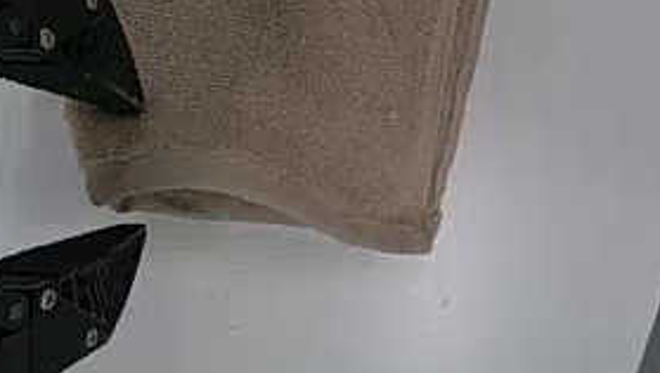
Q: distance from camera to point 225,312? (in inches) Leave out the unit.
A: 9.2
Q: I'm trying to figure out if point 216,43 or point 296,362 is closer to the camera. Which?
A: point 216,43
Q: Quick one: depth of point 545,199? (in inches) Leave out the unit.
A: 11.1
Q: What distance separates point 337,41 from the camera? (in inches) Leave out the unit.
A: 8.3
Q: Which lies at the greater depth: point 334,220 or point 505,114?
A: point 505,114
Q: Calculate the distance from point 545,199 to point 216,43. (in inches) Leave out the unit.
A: 7.6
